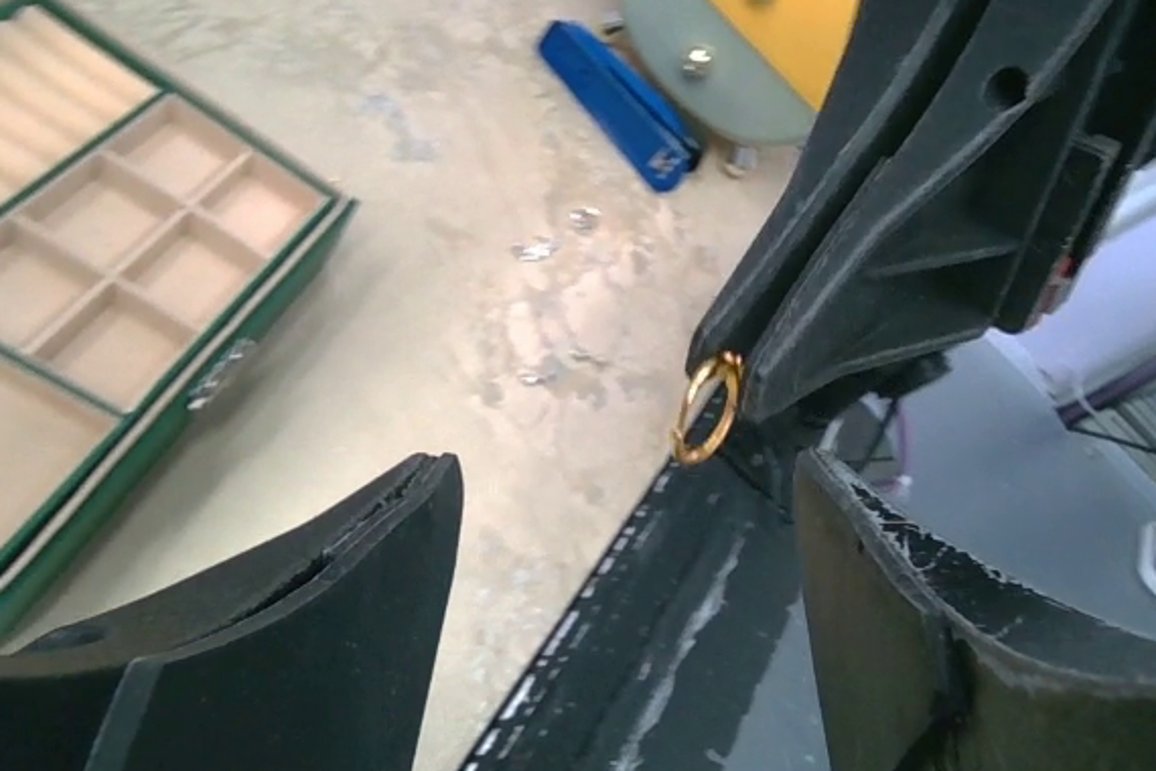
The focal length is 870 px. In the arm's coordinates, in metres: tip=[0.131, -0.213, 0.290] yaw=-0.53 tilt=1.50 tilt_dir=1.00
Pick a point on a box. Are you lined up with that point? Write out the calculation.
Box: pixel (63, 234)
Spot straight below the gripper: (251, 761)
Error right in the image ≈ -0.134 m
Error up in the image ≈ 0.174 m
Image right, in the arm's axes = (cos(yaw), sin(yaw)) = (cos(-0.53), sin(-0.53)) = (0.863, -0.506)
Image up, in the arm's axes = (-sin(yaw), cos(yaw)) = (0.506, 0.863)
Move = error right × image right + error up × image up = -0.134 × (0.863, -0.506) + 0.174 × (0.506, 0.863) = (-0.028, 0.218) m
Target = tip + move = (0.131, -0.213) + (-0.028, 0.218) = (0.103, 0.005) m
Distance to move = √((-0.028)² + 0.218²) = 0.220 m
Lined up (within 0.02 m)? 0.220 ≥ 0.02, so no
